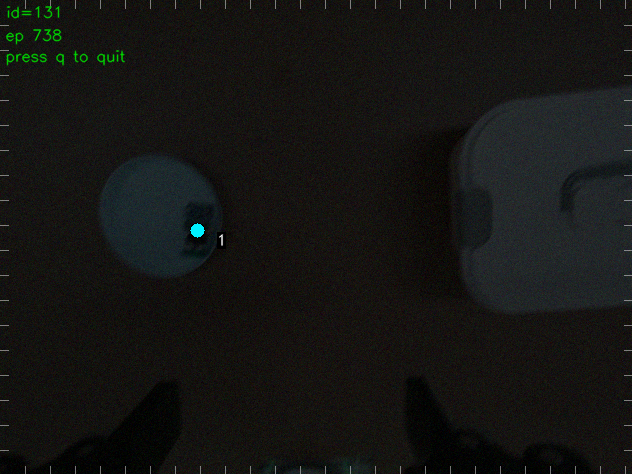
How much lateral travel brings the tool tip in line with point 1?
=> From here, 17 centimeters left.
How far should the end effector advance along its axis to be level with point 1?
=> Looks like 40 centimeters.
